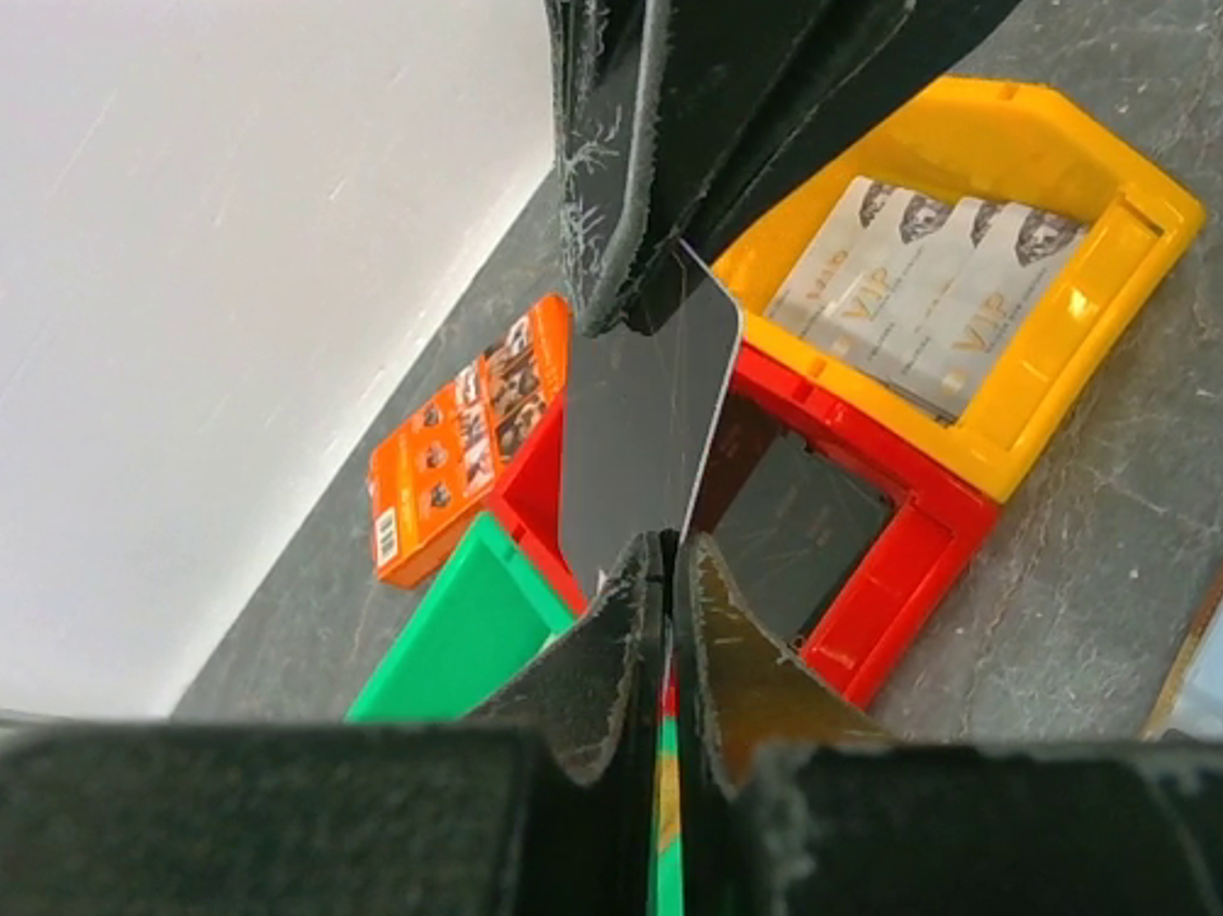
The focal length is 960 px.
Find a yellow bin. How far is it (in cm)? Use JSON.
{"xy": [987, 140], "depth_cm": 34.6}
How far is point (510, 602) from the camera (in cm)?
43.8
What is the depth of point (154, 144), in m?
0.568
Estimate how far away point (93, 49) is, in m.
0.532
